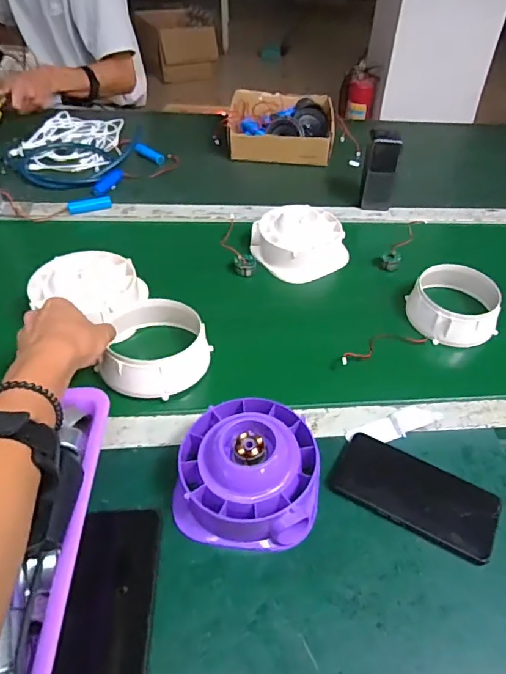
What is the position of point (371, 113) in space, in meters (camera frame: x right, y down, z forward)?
(0.662, -1.235, 2.534)

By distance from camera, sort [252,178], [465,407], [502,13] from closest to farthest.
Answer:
[465,407] < [252,178] < [502,13]

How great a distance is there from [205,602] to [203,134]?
3.070ft

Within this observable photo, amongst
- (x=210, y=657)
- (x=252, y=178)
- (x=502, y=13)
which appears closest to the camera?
(x=210, y=657)

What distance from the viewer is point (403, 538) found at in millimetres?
439

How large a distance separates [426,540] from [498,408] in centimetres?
19.8

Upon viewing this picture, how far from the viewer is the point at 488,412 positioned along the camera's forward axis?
1.759ft

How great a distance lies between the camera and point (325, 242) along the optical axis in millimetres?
727

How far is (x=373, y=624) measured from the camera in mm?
389

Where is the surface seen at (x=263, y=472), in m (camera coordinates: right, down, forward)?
(0.012, 0.123, 0.440)

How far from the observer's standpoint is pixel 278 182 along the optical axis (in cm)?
94.0

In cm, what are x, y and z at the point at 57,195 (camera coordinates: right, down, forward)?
(-32.2, -24.2, 84.7)

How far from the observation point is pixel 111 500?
0.484 metres

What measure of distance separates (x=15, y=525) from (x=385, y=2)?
105.33 inches

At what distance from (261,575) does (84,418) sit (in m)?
0.216

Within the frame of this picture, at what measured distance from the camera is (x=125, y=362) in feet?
1.784

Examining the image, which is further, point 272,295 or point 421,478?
point 272,295

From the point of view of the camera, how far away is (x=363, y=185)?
32.87 inches

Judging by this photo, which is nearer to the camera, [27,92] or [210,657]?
[210,657]

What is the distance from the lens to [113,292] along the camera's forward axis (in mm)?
628

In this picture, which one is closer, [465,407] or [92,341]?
[92,341]

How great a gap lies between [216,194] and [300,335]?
317 millimetres

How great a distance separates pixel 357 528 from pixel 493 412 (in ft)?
0.738
